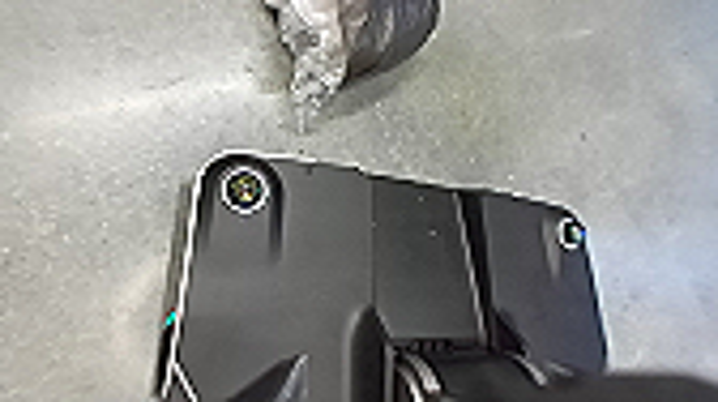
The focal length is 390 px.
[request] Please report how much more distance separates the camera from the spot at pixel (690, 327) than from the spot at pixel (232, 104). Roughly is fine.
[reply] about 18 inches
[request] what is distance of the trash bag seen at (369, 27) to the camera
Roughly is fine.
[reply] about 29 inches
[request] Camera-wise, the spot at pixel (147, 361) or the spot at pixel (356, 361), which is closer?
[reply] the spot at pixel (356, 361)
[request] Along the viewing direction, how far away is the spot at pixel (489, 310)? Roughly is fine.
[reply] about 23 inches
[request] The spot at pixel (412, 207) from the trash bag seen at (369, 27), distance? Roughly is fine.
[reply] about 14 inches
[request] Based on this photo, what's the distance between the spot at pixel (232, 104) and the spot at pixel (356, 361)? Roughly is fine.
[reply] about 23 inches
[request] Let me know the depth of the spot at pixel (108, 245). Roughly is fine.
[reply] about 27 inches
